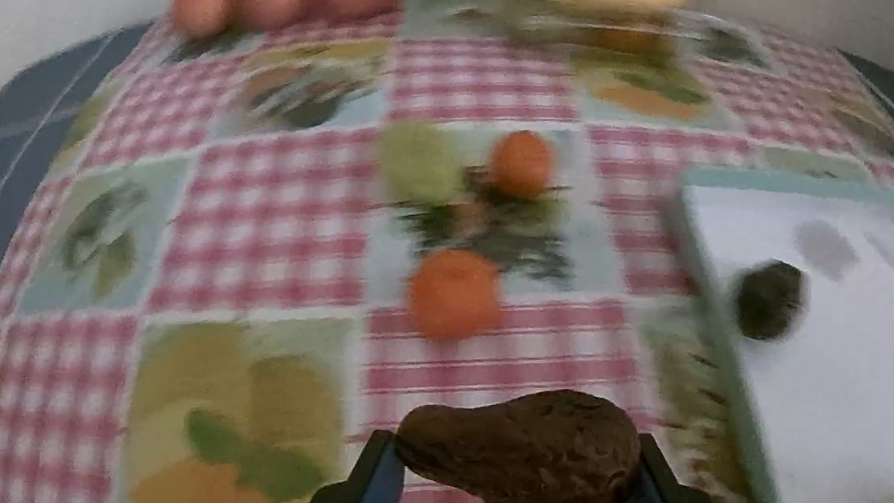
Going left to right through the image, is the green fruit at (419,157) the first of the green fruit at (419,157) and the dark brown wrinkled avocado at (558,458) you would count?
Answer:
Yes.
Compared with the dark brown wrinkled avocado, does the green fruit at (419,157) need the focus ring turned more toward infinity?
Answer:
Yes.
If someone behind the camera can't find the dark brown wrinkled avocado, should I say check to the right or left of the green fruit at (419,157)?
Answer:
Right.
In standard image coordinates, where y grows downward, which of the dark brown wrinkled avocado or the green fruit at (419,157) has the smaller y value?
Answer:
The green fruit.
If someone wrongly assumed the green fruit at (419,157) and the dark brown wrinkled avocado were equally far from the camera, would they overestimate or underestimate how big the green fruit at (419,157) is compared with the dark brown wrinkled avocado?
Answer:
Underestimate.
